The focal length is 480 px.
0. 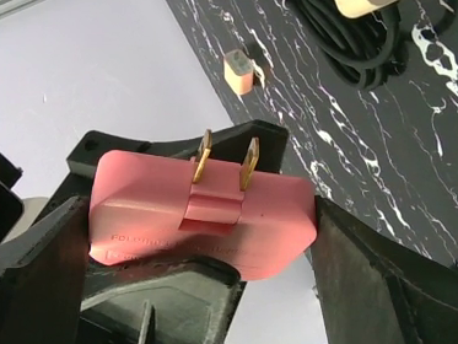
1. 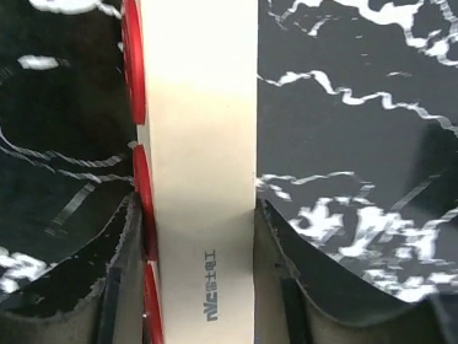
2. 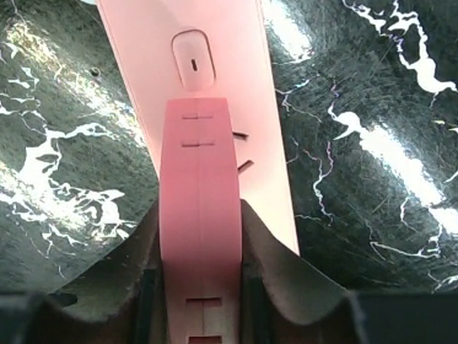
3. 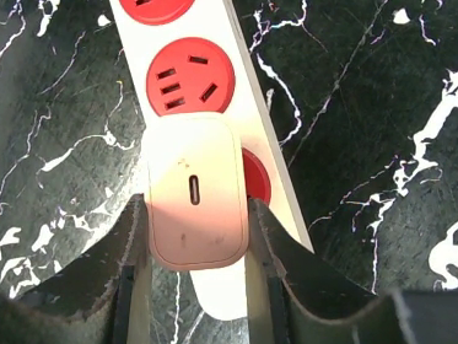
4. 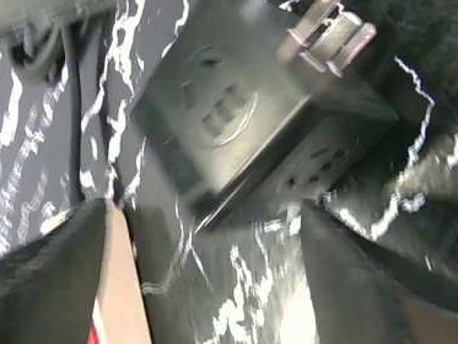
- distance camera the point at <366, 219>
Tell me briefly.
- About 18.0 cm from the camera.
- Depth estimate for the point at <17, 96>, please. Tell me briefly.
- It's roughly 34.8 cm from the lens.
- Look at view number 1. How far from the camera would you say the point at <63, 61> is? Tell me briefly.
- I'd estimate 14.6 cm.
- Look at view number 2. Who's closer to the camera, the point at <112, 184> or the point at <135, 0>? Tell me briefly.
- The point at <135, 0> is closer to the camera.
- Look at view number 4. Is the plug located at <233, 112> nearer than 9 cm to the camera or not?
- no
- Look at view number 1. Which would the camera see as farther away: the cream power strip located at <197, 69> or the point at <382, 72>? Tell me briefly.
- The point at <382, 72> is the more distant one.
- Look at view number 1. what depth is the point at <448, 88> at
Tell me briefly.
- 23.7 cm or so.
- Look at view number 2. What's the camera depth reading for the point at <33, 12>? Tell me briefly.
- Estimated at 15.0 cm.
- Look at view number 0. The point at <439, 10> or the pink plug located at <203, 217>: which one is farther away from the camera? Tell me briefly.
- It would be the point at <439, 10>.
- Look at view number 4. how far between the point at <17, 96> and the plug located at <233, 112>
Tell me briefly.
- My estimate is 26.4 cm.
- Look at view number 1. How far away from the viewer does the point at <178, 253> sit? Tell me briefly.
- About 13.3 cm from the camera.
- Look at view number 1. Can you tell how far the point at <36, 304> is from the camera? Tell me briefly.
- The depth is 7.2 cm.
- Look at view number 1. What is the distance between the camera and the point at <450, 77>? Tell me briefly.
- Close to 23.4 cm.
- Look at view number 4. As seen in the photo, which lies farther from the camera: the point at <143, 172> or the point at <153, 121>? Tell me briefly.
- the point at <143, 172>
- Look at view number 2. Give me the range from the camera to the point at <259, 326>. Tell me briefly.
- Depth: 8.4 cm.
